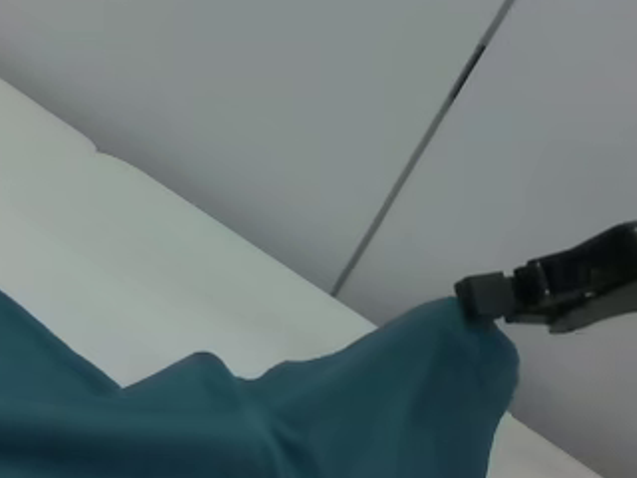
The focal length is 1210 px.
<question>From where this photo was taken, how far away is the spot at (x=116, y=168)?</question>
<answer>860 millimetres, roughly.</answer>
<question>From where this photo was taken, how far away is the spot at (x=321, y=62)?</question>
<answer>883 millimetres, roughly.</answer>
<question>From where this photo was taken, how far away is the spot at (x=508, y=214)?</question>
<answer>851 millimetres, roughly.</answer>
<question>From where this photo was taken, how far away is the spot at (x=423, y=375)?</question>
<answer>494 millimetres, roughly.</answer>
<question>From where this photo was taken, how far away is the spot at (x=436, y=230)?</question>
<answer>866 millimetres, roughly.</answer>
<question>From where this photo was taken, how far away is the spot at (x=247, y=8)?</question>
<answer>896 millimetres, roughly.</answer>
